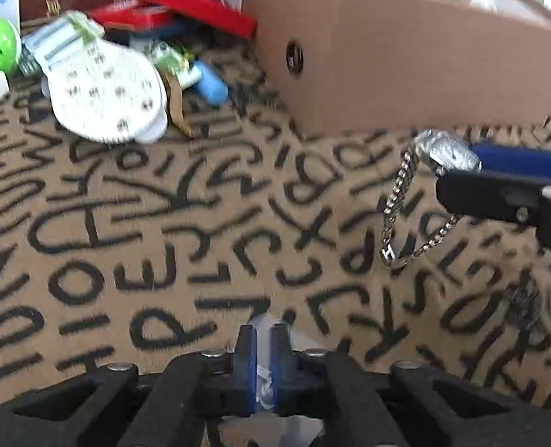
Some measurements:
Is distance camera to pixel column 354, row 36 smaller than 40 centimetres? yes
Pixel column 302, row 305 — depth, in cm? The depth is 20.1 centimetres.
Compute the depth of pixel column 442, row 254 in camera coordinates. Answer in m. Close to 0.237 metres.
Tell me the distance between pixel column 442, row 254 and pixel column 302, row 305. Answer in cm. roughly 9.5 centimetres
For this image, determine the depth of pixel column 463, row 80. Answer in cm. Maybe 29.6 centimetres.
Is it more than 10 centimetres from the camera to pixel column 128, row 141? yes
